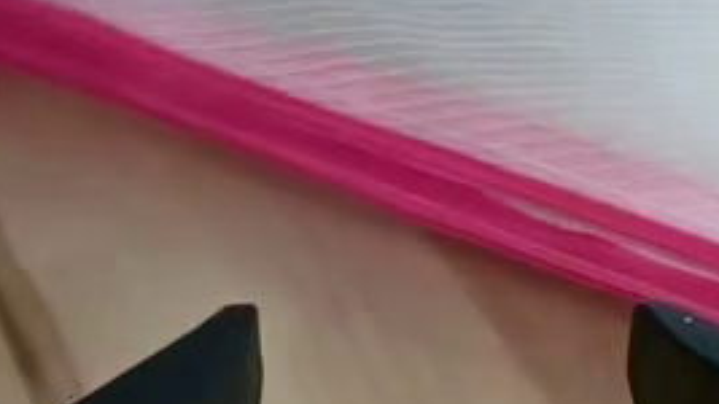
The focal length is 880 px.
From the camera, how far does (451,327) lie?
0.603 ft

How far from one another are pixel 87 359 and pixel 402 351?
6.3cm

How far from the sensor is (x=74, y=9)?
0.195m

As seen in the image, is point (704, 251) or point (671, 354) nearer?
point (671, 354)

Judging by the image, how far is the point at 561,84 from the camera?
207 millimetres

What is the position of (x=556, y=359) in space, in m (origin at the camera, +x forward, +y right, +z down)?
(0.182, 0.041, 0.033)

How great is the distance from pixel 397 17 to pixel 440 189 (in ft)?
0.154

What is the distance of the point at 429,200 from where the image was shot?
0.633ft

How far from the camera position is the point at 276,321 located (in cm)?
18.1

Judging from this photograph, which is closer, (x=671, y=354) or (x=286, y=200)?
(x=671, y=354)

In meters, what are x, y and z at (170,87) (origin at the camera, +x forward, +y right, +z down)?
(0.196, -0.042, -0.026)

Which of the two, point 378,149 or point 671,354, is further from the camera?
point 378,149

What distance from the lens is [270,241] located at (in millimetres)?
190

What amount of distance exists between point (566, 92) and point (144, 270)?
0.344ft

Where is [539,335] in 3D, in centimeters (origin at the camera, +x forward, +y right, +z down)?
(18.5, 3.8, 2.8)

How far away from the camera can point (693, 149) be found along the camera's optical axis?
20.1 cm

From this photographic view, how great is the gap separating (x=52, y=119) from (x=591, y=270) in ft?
0.413

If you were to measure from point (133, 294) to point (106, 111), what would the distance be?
47 millimetres

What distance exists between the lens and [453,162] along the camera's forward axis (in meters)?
0.190

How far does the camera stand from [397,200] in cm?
19.3

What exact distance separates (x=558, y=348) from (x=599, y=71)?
2.76 inches
